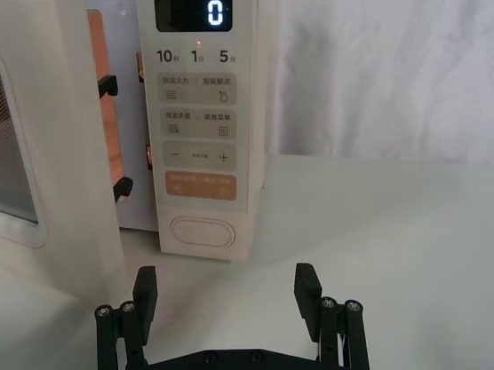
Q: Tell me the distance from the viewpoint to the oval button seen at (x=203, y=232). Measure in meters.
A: 0.305 m.
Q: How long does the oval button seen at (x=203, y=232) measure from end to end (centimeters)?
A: 5.7 cm.
